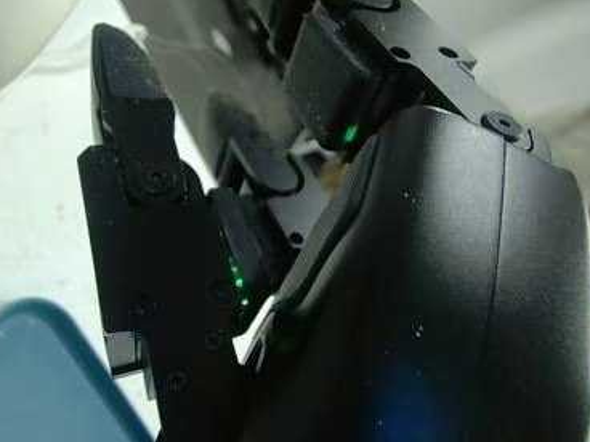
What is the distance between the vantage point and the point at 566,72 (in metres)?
3.13

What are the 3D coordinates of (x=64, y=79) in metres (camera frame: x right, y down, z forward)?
(-0.188, -0.116, 0.378)

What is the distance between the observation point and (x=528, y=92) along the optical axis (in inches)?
126.75

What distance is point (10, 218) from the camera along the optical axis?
28.2 centimetres

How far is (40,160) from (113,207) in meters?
0.28

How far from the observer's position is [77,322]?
0.30 meters

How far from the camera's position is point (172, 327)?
0.08 m

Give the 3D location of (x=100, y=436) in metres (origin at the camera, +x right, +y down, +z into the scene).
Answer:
(-0.119, 0.131, 0.284)

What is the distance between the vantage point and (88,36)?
1.414 feet

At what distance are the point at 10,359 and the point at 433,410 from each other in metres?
0.26

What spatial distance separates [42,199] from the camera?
0.31m

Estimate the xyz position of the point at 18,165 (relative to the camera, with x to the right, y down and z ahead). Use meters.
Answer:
(-0.182, -0.036, 0.302)

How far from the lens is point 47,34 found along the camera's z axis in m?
0.13

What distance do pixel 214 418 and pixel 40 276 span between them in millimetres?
264

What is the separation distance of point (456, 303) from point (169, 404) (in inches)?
1.68

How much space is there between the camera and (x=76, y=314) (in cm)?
30.5

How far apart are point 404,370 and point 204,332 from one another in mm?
33
